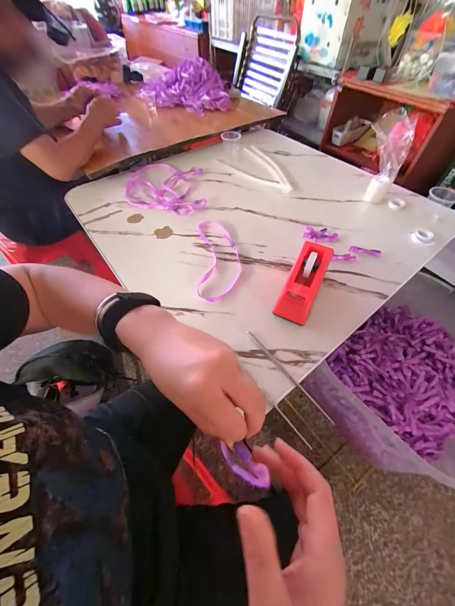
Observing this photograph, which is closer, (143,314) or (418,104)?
(143,314)

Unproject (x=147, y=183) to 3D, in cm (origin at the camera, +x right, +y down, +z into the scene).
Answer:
(-24.3, -36.6, 71.4)

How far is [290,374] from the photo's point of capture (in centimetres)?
37.4

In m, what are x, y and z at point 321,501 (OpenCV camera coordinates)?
(0.066, 0.139, 0.169)

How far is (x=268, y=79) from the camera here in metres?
1.769

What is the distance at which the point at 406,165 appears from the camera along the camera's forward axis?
1.316m

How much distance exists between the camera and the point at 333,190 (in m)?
0.760

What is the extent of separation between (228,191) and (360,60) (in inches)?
62.14

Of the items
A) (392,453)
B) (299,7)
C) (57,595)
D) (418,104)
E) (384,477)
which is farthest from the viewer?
(299,7)

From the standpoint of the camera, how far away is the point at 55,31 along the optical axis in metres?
0.632

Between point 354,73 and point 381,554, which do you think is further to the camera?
point 354,73

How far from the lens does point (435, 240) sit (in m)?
0.544

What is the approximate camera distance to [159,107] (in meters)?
1.021

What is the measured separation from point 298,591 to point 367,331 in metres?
0.635

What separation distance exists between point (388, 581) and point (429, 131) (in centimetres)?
188.0

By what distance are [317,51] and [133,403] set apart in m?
2.127

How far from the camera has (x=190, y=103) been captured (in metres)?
1.005

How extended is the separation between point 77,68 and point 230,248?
165.8 cm

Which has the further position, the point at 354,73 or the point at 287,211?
the point at 354,73

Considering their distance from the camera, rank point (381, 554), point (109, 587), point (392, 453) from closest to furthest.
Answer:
point (109, 587) → point (392, 453) → point (381, 554)

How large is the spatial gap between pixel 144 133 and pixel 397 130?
803 mm

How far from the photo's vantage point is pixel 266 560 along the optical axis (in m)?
0.144

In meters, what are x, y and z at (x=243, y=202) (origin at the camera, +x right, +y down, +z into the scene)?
(0.050, -0.315, 0.729)
